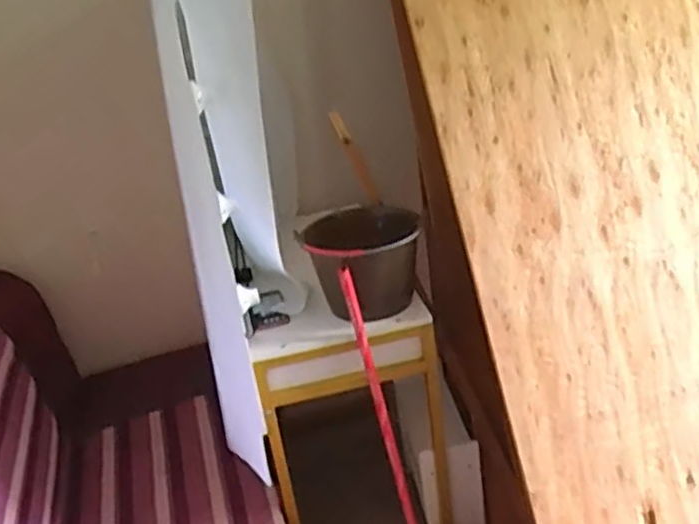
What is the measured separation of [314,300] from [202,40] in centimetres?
59.6

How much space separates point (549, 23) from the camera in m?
1.55

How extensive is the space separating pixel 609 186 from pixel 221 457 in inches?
45.48

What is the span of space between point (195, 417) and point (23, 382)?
1.449ft

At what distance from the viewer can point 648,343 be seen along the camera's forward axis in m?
1.46

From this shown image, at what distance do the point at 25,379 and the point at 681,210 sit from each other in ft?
5.21

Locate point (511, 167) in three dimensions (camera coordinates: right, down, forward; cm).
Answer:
(34.7, -20.2, 147.9)

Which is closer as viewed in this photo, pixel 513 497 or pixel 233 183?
pixel 233 183

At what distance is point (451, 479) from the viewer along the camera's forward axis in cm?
173.2

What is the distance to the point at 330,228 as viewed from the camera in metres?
1.57

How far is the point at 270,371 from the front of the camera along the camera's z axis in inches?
57.75

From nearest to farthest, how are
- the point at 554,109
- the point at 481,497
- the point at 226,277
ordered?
the point at 226,277
the point at 554,109
the point at 481,497

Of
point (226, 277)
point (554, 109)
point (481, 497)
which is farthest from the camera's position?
point (481, 497)

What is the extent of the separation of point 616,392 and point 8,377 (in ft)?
4.45

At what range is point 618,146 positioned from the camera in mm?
1520

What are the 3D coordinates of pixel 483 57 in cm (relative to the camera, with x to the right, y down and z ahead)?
(29.0, -44.2, 149.3)

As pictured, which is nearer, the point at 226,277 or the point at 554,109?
the point at 226,277

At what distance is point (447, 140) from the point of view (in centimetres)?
146.4

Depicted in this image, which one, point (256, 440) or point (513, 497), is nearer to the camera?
point (256, 440)

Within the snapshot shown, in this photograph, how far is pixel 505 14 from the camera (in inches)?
60.26

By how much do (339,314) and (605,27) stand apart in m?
0.89

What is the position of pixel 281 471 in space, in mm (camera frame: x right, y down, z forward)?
(-151, 465, 1539)

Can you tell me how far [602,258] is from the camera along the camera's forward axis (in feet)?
4.81
